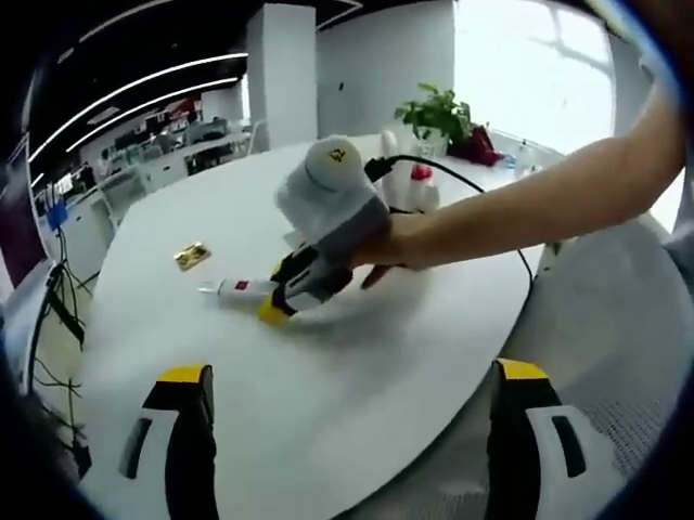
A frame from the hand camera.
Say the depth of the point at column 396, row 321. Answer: 246 mm
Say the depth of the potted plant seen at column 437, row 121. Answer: 817 mm
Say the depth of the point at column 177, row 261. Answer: 330 mm
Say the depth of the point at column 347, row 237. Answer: 173 mm
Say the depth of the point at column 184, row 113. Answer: 3515 mm
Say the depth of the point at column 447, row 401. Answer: 169 mm
